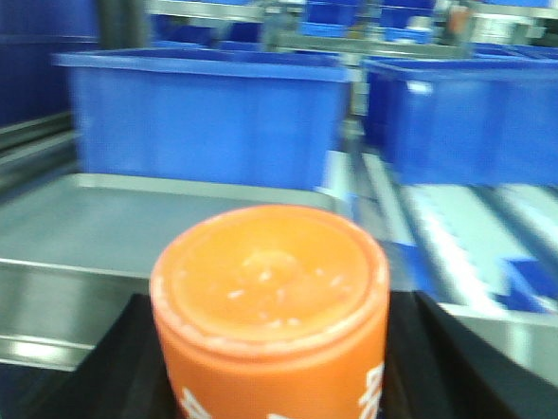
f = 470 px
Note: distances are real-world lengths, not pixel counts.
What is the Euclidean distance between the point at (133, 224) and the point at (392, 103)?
From the point at (133, 224) to the point at (392, 103) it is 44 centimetres.
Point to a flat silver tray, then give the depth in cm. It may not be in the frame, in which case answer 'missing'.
(111, 222), 50 centimetres
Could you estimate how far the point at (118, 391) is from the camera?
The point at (118, 391) is at a depth of 8 centimetres.
